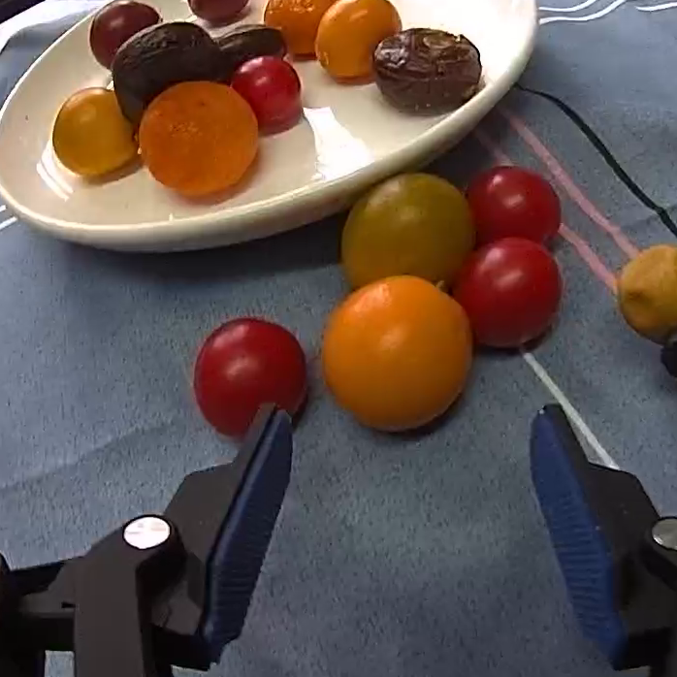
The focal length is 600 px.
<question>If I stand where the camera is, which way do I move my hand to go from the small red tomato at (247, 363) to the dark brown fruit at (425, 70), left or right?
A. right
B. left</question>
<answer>A</answer>
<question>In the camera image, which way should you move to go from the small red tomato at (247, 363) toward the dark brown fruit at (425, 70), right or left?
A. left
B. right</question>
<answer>B</answer>
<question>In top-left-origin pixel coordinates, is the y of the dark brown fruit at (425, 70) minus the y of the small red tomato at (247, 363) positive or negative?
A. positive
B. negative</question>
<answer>B</answer>
